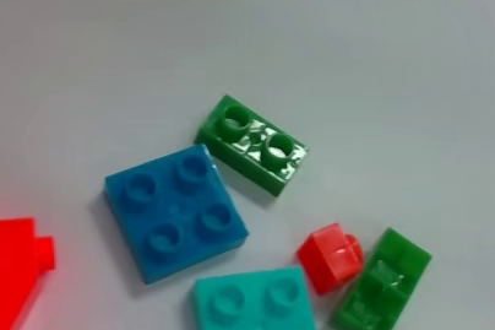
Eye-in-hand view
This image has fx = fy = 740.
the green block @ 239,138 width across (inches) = 0.7
